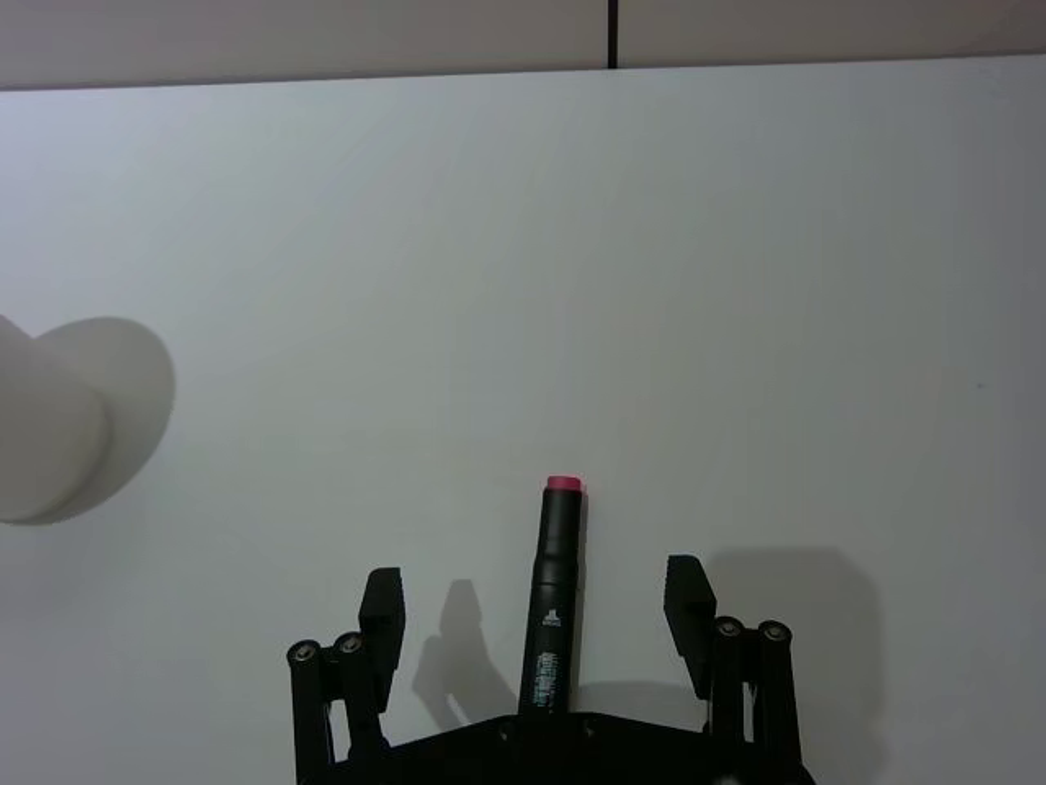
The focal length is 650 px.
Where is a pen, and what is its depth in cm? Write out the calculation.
Position in the image: (551, 597)
Endpoints: (531, 593), (578, 598)
Apparent size = sqrt((578 - 531)^2 + (598 - 593)^2) = 47 px
True size ≈ 1.5 cm
Depth = focal length * true size / apparent size = 650 * 1.5 / 47 = 20.7 cm
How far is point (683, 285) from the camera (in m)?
0.268
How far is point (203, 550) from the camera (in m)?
0.244
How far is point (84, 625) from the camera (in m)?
0.238
